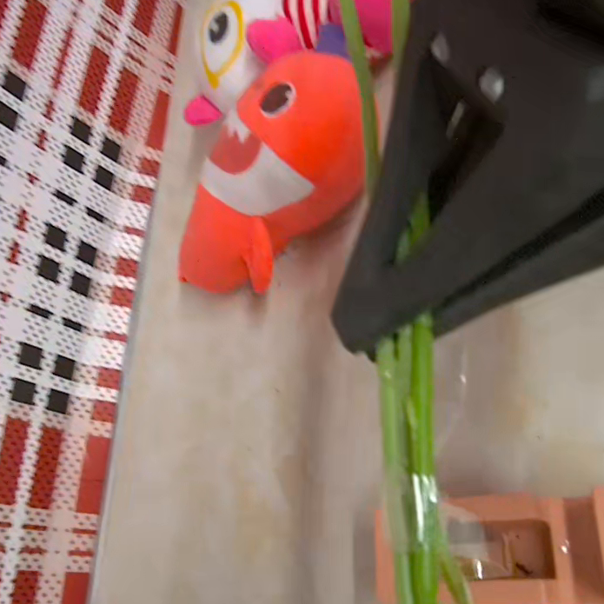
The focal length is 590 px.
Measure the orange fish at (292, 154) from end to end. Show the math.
Actual span ~ 17.0 cm
Edge pixels: (229, 291), (338, 56)
Span in the image = sqrt((338 - 229)**2 + (291 - 56)**2) = 259 px
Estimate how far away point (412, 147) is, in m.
0.132
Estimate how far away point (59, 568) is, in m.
0.512
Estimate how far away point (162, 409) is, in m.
0.494
